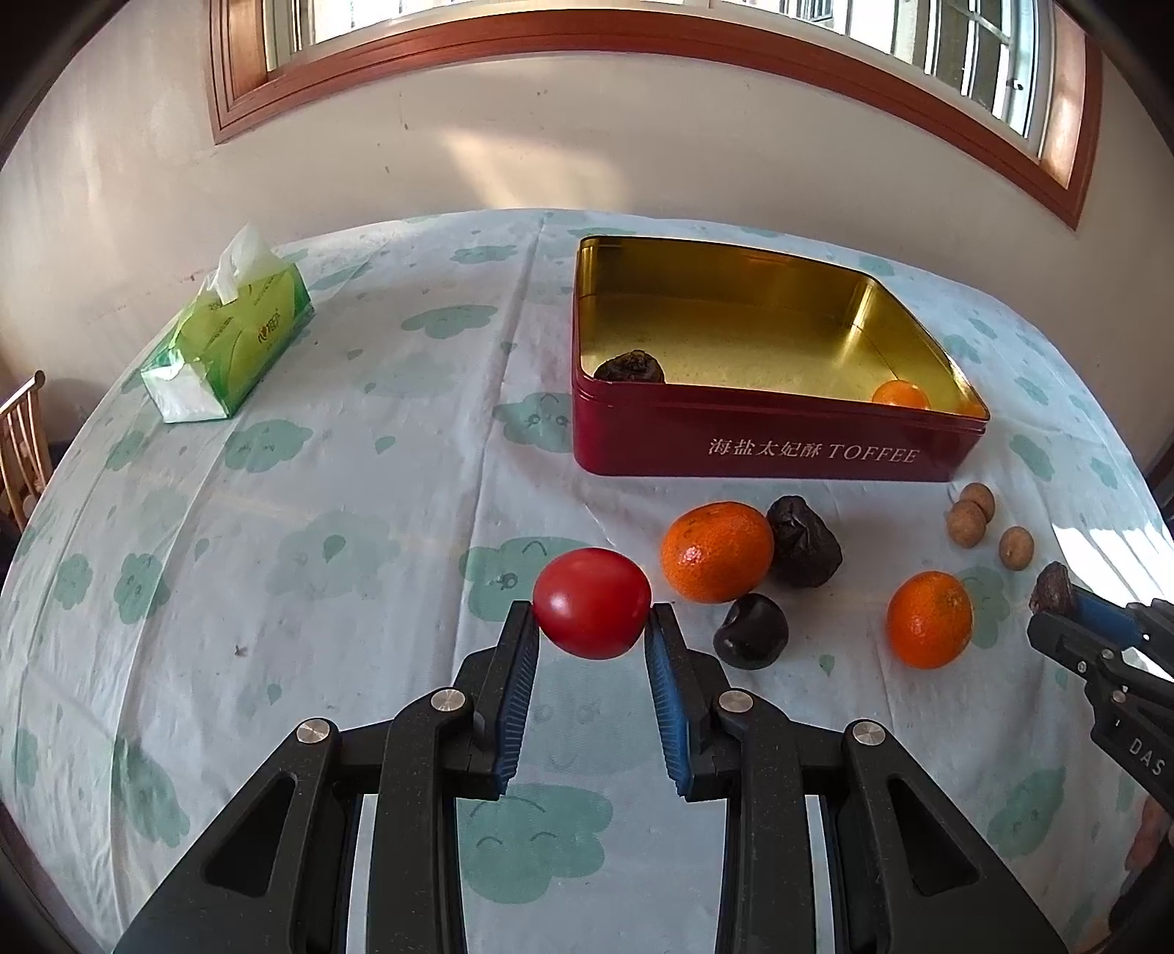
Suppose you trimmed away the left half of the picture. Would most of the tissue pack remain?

no

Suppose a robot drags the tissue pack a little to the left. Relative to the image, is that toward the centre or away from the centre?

away from the centre

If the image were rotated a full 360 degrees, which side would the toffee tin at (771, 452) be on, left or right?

right

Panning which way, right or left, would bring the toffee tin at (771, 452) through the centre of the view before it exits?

right

